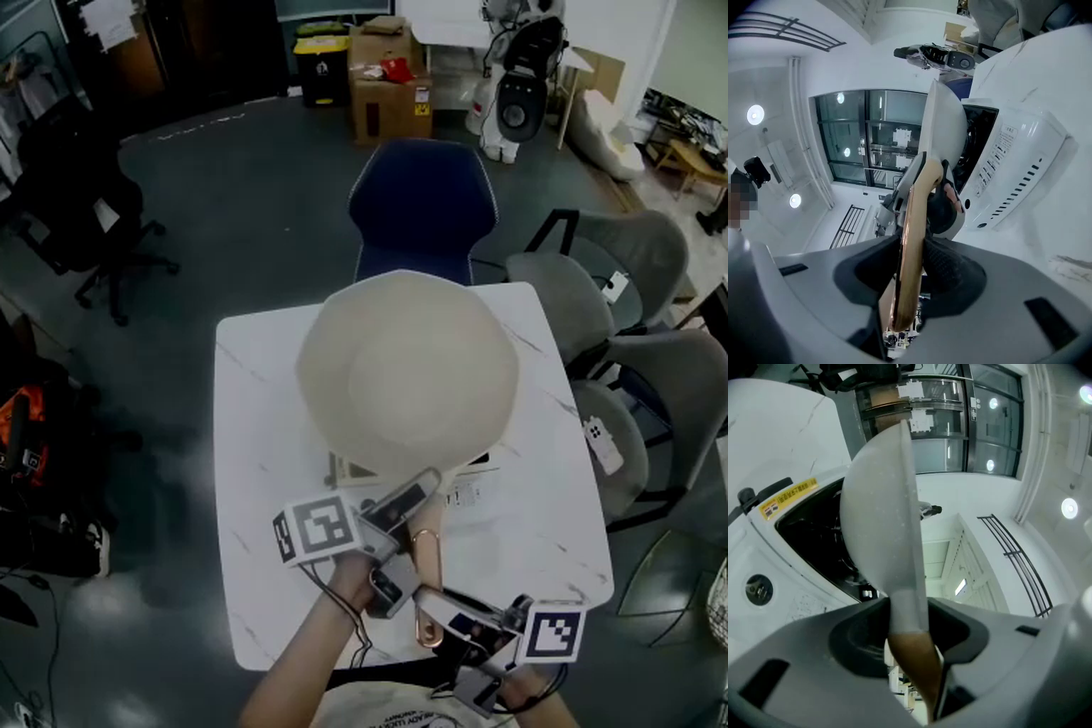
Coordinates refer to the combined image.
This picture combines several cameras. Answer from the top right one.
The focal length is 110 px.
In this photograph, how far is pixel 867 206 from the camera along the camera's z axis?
4803 mm

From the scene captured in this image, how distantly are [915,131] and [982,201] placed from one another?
3161mm

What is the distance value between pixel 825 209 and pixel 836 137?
336.2 centimetres

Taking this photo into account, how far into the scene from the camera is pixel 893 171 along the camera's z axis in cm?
380.9

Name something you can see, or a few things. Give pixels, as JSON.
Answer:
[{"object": "handle", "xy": [912, 228]}]

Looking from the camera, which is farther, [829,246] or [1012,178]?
[829,246]

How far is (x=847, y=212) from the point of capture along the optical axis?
4.43 meters

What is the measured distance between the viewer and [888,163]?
3.71 meters

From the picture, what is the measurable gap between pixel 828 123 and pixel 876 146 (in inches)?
75.10

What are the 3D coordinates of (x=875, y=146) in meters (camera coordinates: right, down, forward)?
(-1.121, -1.143, 3.329)

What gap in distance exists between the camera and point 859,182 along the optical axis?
4440mm

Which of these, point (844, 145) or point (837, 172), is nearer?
point (844, 145)

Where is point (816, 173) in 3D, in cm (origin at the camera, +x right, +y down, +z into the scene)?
(-363.0, -33.1, 343.5)

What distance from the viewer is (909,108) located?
8.533 ft

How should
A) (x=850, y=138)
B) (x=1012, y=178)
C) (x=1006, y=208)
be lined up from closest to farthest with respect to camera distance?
1. (x=1012, y=178)
2. (x=1006, y=208)
3. (x=850, y=138)

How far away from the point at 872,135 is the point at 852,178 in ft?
7.38

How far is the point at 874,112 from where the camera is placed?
2.69 metres

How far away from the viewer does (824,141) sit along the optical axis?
10.825 ft
